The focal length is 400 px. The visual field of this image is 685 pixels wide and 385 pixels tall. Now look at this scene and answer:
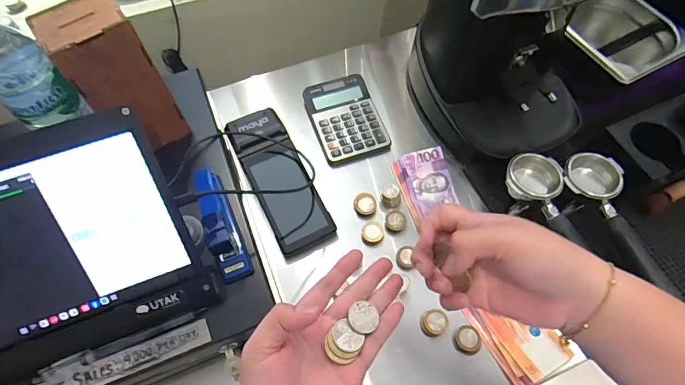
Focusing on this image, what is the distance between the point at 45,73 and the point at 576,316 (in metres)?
0.504

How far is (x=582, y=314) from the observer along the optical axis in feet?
0.845

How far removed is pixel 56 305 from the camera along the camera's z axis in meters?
0.375

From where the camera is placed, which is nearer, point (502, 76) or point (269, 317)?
point (269, 317)

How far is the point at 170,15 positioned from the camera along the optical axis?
0.651 metres

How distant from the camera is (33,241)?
35.6 cm

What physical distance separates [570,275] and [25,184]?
0.431 m

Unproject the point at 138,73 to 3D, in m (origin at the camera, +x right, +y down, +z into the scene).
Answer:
(-0.215, -0.126, 0.418)

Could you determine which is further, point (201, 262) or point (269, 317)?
point (201, 262)

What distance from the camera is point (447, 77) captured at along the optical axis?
58.3cm

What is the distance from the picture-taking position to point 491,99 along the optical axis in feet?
1.894

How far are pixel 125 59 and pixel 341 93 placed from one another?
33.6cm

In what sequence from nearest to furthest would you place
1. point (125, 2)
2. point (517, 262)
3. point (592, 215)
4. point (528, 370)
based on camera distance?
point (517, 262), point (528, 370), point (592, 215), point (125, 2)

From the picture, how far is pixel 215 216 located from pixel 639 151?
0.547 m

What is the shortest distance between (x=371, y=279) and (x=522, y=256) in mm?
121

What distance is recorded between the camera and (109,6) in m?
0.379

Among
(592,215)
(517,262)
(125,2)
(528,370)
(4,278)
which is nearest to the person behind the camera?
(517,262)

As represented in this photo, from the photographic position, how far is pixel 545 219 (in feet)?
1.717

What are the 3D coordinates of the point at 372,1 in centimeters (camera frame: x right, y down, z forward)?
(6.3, -39.9, 82.9)

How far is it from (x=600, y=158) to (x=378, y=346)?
0.423m

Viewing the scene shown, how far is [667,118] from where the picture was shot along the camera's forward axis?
547mm

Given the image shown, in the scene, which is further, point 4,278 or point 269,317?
point 4,278

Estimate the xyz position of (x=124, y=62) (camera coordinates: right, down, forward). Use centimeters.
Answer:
(-22.0, -13.1, 40.1)
